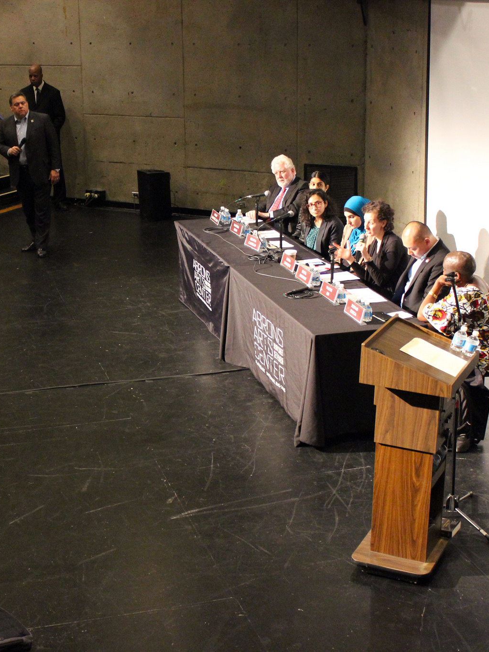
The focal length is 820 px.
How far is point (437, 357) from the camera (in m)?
3.39
